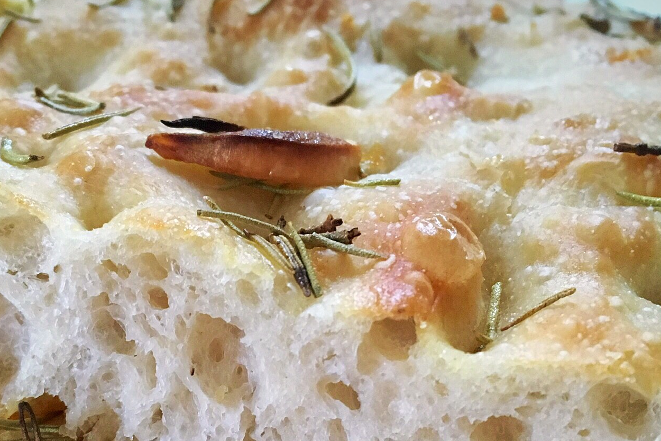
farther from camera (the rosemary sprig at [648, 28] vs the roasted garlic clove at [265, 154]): rosemary sprig
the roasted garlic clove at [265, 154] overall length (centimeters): 3
